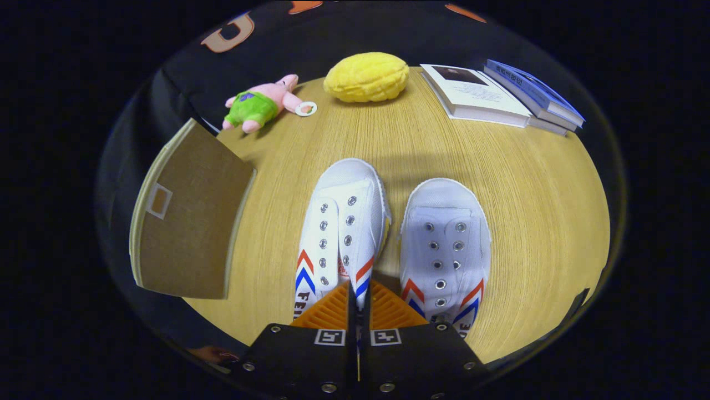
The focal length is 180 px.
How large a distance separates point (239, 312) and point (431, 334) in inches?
11.40

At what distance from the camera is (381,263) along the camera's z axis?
176 mm

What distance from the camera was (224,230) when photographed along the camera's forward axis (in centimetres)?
22.3

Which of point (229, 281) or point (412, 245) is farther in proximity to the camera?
point (229, 281)

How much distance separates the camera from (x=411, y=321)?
0.272 ft

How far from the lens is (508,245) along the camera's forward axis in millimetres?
143

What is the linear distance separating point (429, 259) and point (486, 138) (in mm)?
215

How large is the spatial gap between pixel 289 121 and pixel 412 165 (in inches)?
11.38

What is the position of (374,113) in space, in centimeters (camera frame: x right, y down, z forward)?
(2.6, -18.0, 26.8)

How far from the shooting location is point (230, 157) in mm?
225

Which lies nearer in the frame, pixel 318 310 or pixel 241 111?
pixel 318 310

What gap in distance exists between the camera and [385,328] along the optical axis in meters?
0.08

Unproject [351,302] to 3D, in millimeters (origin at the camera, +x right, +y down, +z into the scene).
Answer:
(-5, 75, 109)

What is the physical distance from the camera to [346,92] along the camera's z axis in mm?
244

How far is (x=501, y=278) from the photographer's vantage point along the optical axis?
0.13 metres

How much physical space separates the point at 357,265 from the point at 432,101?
1.033ft

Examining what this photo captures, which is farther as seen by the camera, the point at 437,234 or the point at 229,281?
the point at 229,281

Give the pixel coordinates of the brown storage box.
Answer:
(186, 222)

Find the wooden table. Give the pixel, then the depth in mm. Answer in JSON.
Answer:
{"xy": [500, 183], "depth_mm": 170}

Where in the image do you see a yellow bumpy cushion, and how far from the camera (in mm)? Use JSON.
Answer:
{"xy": [367, 76], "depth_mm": 209}
